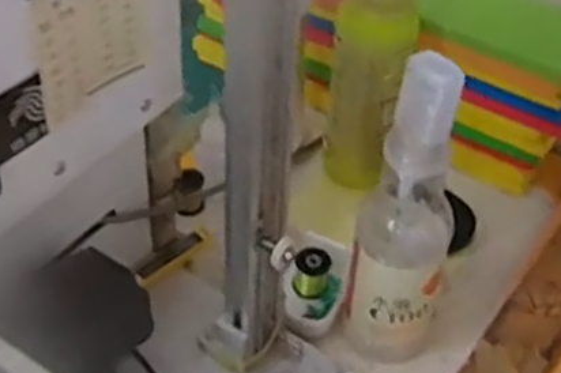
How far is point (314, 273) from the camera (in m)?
0.647
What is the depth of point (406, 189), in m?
0.541
